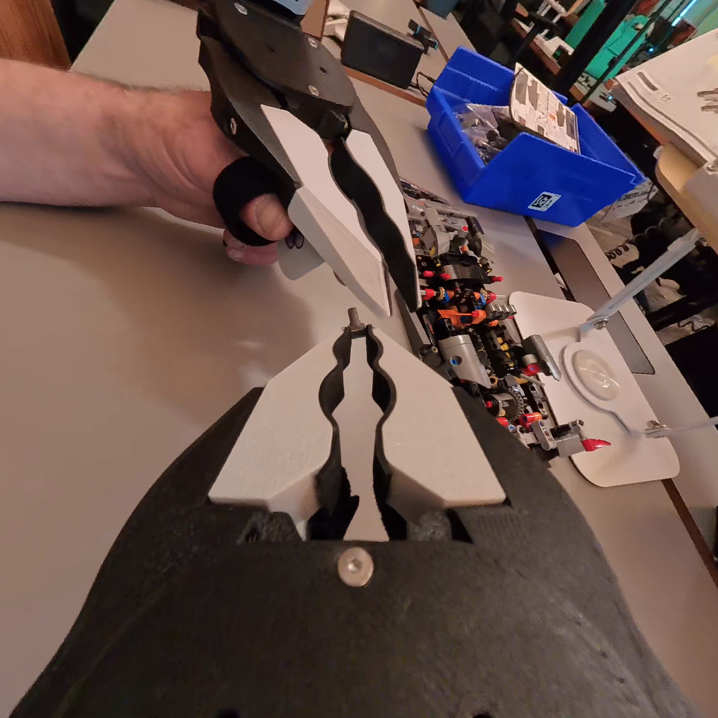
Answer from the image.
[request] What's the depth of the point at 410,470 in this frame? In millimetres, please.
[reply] About 70 millimetres from the camera.
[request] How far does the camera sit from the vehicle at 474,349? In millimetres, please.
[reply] I'd estimate 234 millimetres.
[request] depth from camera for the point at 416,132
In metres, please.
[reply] I'd say 0.490 metres.
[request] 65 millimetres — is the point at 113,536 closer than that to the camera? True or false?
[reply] false
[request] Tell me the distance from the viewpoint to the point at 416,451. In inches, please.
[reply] About 2.9 inches.
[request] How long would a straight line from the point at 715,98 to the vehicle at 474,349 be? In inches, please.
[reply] 12.1 inches
